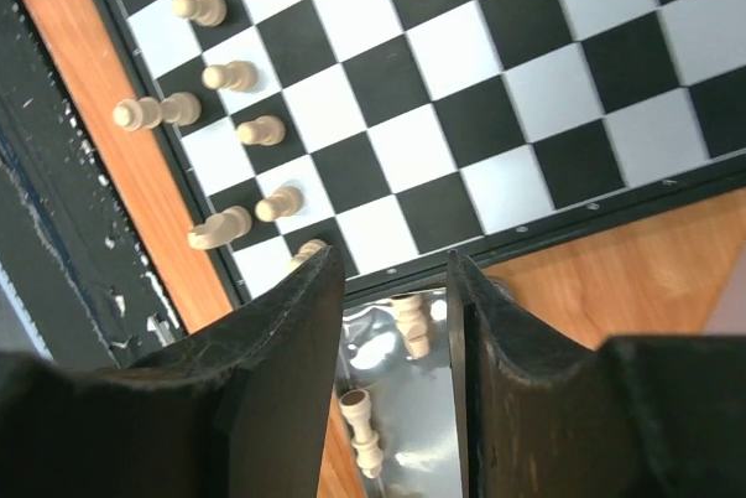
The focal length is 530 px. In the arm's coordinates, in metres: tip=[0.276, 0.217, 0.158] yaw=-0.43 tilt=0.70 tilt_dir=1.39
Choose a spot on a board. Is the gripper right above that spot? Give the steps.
Board: at (533, 63)
Going straight down, the gripper lands at: (454, 185)
Error right in the picture ≈ 0.036 m
Error up in the picture ≈ 0.057 m
Picture right, in the arm's axes = (cos(yaw), sin(yaw)) = (cos(-0.43), sin(-0.43)) = (0.909, -0.417)
Picture up, in the arm's axes = (-sin(yaw), cos(yaw)) = (0.417, 0.909)
Move = error right × picture right + error up × picture up = 0.036 × (0.909, -0.417) + 0.057 × (0.417, 0.909) = (0.056, 0.037) m
Goal = tip + move = (0.276, 0.217) + (0.056, 0.037) = (0.332, 0.254) m
Length of the move = √(0.056² + 0.037²) = 0.067 m
Lined up (within 0.02 m)? 0.067 ≥ 0.02, so no
